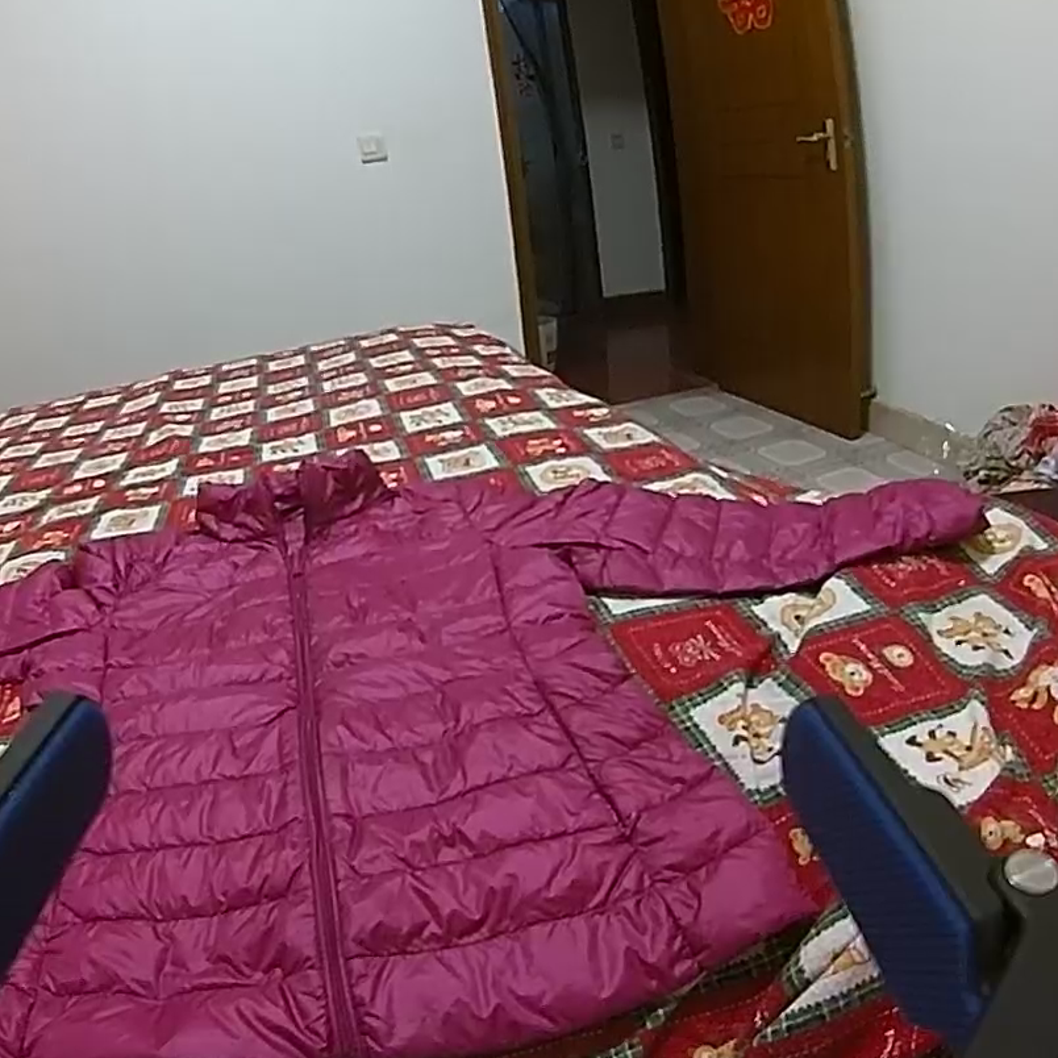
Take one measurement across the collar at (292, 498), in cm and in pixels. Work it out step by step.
Real size ≈ 18.7 cm
Edges: (196, 520), (381, 478)
Size in the image = √((381 - 196)² + (520 - 478)²) = 190 px
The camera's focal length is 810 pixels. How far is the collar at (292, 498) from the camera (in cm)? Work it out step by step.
Depth = focal length · real size / size in the image = 810 · 18.7 / 190 = 79.7 cm
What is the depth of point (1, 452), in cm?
125.8
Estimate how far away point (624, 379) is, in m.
3.30
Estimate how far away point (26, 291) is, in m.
2.19
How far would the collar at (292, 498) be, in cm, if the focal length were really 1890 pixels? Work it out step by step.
Depth = focal length · real size / size in the image = 1890 · 18.7 / 190 = 186.0 cm
